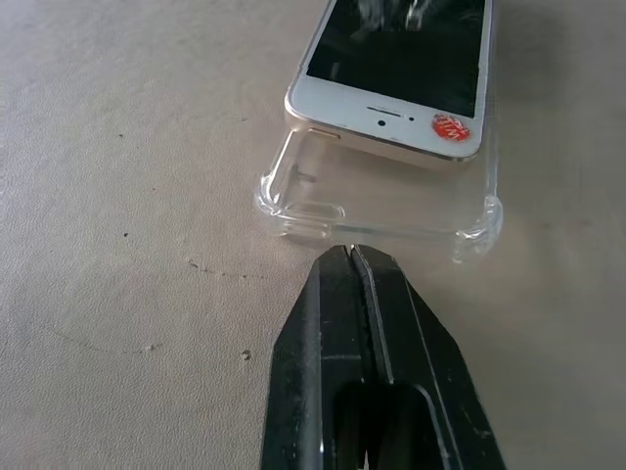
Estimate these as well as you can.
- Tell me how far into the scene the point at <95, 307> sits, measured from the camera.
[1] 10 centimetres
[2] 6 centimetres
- [1] 10 centimetres
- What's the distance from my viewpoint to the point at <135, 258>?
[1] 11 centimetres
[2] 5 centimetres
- [1] 11 centimetres
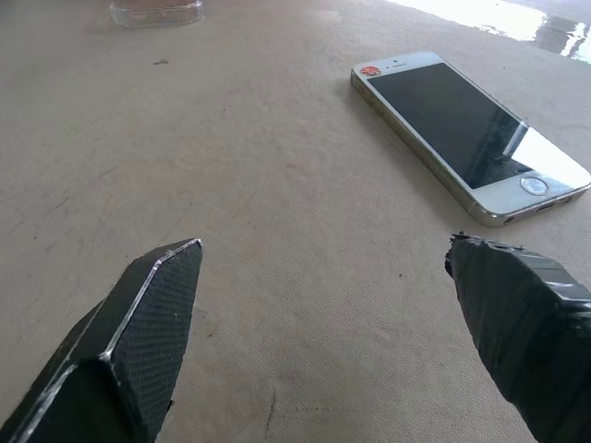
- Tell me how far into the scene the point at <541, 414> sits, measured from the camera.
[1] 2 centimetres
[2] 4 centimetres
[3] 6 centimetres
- [3] 6 centimetres
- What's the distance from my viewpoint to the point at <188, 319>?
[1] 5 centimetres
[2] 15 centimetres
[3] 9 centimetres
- [3] 9 centimetres
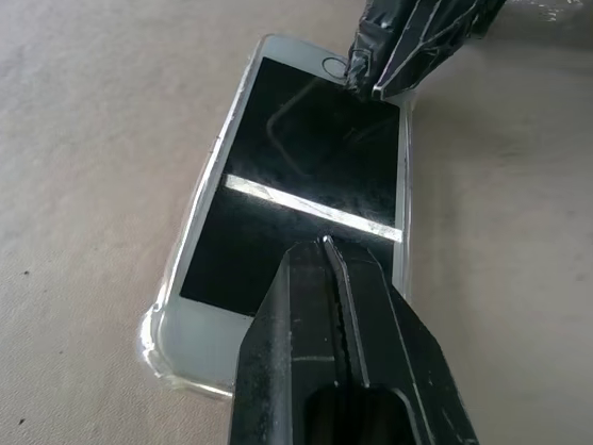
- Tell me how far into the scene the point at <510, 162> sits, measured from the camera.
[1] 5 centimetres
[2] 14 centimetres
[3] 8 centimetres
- [2] 14 centimetres
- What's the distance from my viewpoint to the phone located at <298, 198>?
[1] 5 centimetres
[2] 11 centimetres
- [2] 11 centimetres
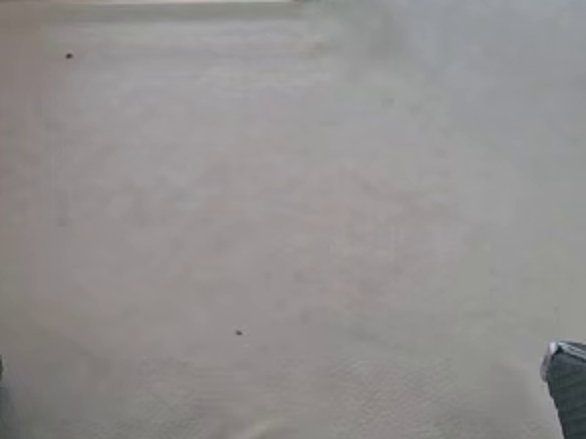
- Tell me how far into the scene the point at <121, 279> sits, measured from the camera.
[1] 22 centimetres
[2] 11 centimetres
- [2] 11 centimetres
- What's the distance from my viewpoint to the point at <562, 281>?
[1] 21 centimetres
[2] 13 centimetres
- [2] 13 centimetres
